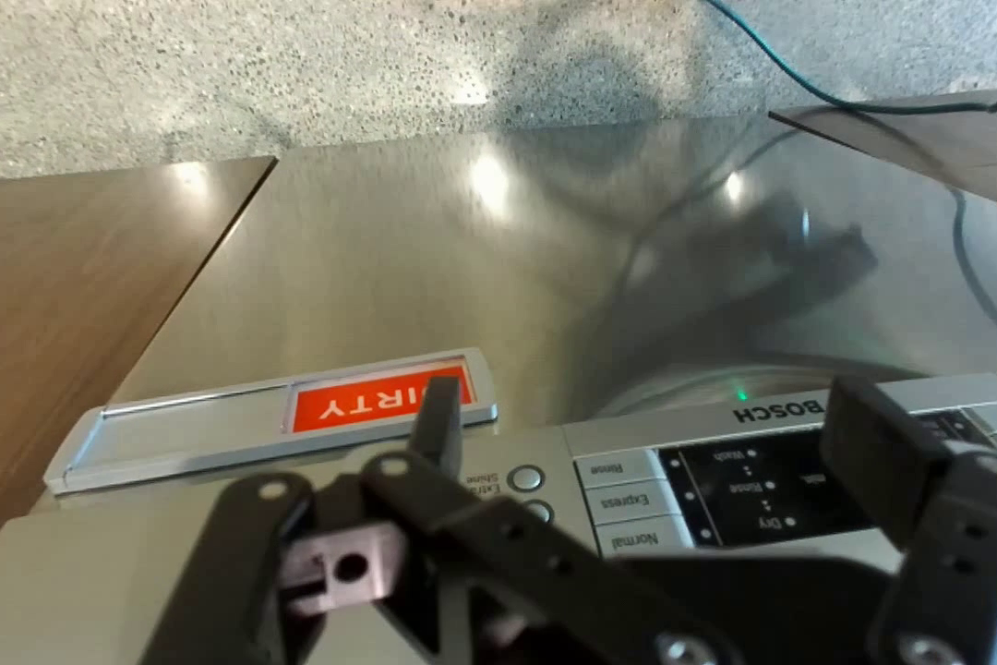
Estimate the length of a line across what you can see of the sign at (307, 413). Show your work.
Real size ≈ 17.2 cm
Endpoints: (56, 456), (492, 383)
Size in the image = √((492 - 56)² + (456 - 383)²) = 442 px
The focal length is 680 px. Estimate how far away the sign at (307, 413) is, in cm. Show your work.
Distance = focal length · real size / size in the image = 680 · 17.2 / 442 = 26.5 cm
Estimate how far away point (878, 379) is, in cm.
29.5
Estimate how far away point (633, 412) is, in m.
0.281
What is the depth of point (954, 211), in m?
0.501
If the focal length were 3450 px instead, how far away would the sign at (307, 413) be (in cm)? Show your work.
Distance = focal length · real size / size in the image = 3450 · 17.2 / 442 = 134.3 cm
